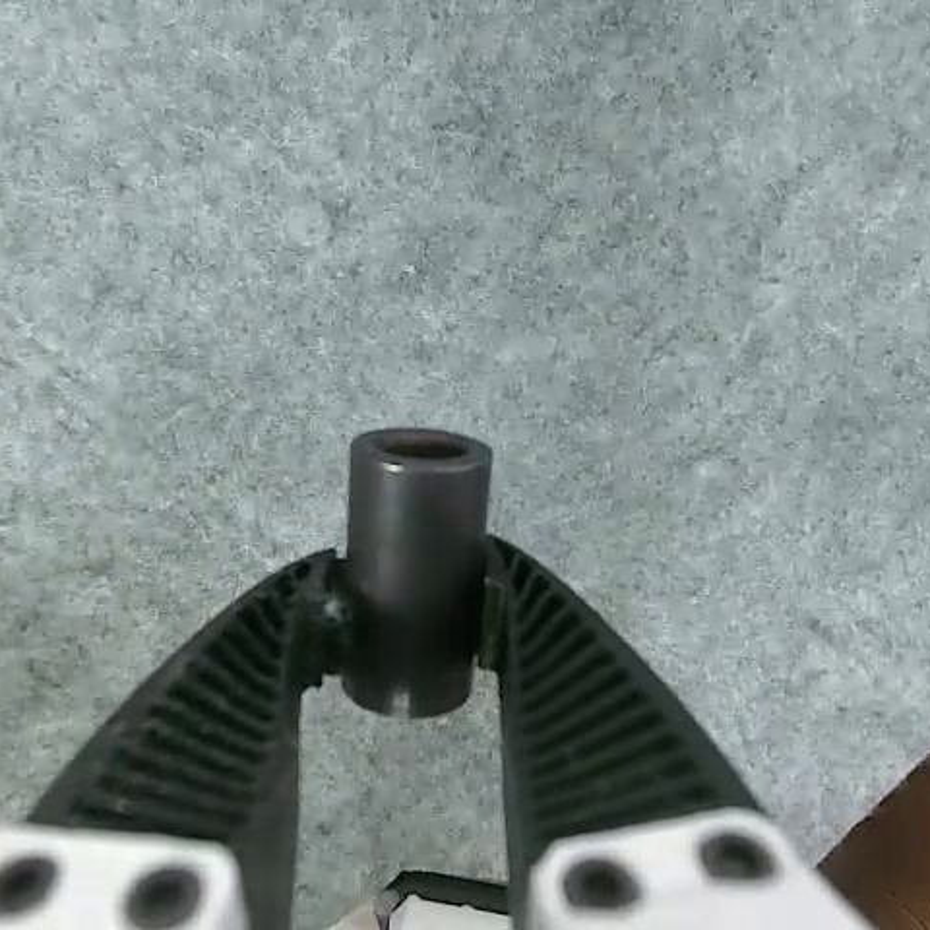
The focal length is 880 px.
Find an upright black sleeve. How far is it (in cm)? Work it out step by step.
Pixel: (415, 555)
Edges: (343, 569), (482, 576)
Apparent size = √((482 - 343)² + (576 - 569)²) = 139 px
Physical size ≈ 1.9 cm
Distance = focal length × physical size / apparent size = 880 × 1.9 / 139 = 12.0 cm
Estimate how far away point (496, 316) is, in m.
0.227
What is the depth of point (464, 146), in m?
0.220
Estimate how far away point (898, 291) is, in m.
0.223
